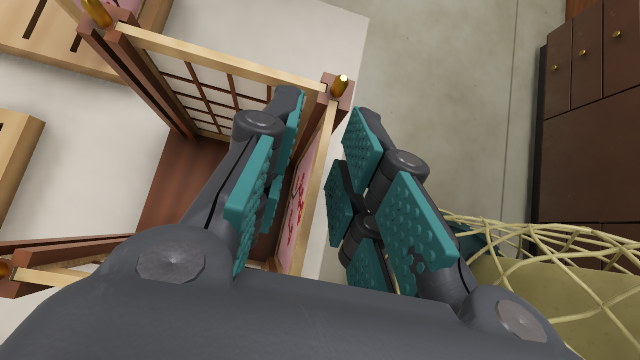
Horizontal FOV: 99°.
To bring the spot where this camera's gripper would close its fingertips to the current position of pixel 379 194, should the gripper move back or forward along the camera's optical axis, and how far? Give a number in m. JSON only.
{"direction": "back", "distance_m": 0.034}

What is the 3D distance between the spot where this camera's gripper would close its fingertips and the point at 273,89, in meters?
0.090

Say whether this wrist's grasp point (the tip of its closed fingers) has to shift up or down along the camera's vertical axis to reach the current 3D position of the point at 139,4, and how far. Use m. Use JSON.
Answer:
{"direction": "up", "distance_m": 0.213}

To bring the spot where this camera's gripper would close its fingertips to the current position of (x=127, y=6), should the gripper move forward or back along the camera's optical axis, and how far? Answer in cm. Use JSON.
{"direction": "forward", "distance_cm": 20.1}

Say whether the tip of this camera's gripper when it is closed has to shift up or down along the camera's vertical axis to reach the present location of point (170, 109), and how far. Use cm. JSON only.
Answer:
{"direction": "up", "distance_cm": 5.5}

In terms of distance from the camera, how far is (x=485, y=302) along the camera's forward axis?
0.159 ft

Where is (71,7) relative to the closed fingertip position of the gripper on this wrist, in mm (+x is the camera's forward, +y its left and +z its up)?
(126, 227, 150)

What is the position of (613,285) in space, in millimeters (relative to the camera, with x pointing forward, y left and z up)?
(590, -625, -225)

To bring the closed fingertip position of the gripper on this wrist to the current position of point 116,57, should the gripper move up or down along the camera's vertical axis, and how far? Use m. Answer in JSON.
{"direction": "up", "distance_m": 0.072}

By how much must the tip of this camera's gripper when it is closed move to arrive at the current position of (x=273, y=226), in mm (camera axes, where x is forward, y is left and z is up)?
(215, 56, -67)

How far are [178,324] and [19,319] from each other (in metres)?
0.438

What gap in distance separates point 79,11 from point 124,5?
0.075 metres

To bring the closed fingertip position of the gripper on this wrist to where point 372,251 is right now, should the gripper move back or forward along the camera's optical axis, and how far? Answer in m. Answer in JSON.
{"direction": "back", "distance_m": 0.032}

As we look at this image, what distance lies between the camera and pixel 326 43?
430 millimetres

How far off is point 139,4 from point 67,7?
119mm

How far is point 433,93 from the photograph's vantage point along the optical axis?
1360 mm

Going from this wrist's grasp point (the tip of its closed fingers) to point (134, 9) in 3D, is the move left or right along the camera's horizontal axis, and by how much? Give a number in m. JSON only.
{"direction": "left", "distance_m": 0.228}

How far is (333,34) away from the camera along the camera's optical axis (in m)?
0.435

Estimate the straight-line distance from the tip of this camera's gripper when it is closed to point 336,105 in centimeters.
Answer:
6.6

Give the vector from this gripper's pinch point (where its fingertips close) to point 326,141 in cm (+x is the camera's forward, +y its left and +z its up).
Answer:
(4.6, -0.6, 1.5)
